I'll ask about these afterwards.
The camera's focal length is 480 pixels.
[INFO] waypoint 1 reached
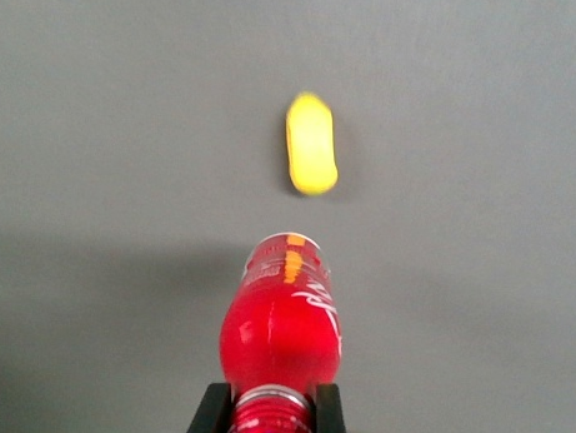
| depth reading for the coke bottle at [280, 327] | 159mm |
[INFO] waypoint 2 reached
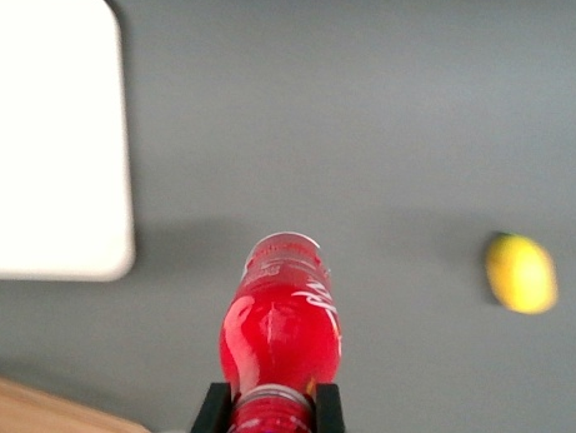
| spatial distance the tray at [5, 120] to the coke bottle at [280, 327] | 386mm |
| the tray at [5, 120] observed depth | 431mm |
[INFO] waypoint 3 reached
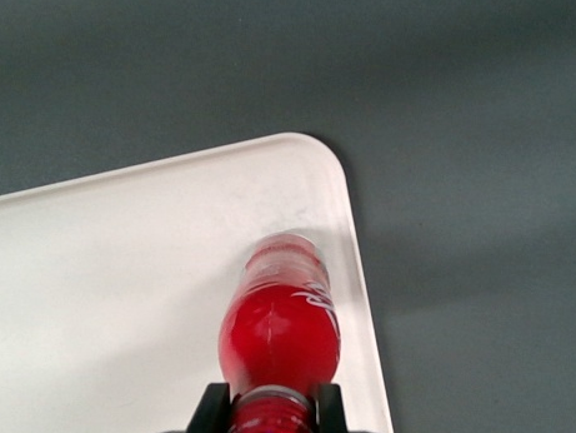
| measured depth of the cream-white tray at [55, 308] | 320mm |
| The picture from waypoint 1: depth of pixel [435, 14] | 436mm |
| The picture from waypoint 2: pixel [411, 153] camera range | 466mm |
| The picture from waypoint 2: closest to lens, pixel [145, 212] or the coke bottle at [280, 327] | the coke bottle at [280, 327] |
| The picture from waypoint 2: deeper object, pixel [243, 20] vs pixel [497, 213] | pixel [497, 213] |
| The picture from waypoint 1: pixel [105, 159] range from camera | 448mm |
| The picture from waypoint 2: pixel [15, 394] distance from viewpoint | 510mm |
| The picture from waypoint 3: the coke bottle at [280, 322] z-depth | 159mm |
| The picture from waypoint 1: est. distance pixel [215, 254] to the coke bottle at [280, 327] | 318mm |
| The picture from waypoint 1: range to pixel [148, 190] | 455mm |
